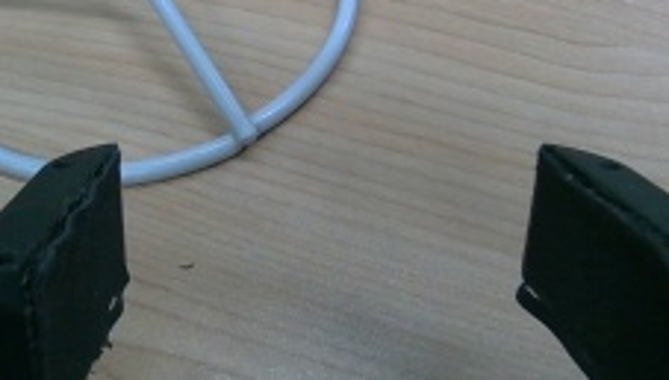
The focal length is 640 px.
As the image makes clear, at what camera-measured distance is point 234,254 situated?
0.484ft

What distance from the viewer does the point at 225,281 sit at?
14.4 centimetres

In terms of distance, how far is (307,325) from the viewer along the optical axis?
14.0 centimetres

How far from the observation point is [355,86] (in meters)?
0.175

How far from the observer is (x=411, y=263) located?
0.149 m

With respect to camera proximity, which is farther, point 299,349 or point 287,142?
point 287,142

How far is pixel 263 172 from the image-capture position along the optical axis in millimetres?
160

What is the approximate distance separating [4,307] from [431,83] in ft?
0.441

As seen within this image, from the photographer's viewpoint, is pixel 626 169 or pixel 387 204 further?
pixel 387 204

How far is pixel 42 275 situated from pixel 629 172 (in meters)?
0.076

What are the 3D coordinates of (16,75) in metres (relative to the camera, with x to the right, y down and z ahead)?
(-0.091, -0.033, 0.173)

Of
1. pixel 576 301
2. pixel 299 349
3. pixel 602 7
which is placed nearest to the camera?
pixel 576 301

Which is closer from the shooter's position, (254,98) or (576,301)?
(576,301)

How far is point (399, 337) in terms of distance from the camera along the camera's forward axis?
0.140 m

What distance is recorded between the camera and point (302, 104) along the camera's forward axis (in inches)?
6.73

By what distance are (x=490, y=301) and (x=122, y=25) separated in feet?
0.421

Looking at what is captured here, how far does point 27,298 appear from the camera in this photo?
0.210 ft

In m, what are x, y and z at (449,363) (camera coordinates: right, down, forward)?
(0.023, 0.036, 0.138)

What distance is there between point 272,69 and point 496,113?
0.201ft

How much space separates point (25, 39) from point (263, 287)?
10.8 cm

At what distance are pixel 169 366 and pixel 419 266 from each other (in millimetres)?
59

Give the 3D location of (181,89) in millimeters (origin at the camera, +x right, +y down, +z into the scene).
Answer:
(-42, -28, 172)

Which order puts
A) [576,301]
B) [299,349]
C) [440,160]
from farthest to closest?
[440,160]
[299,349]
[576,301]
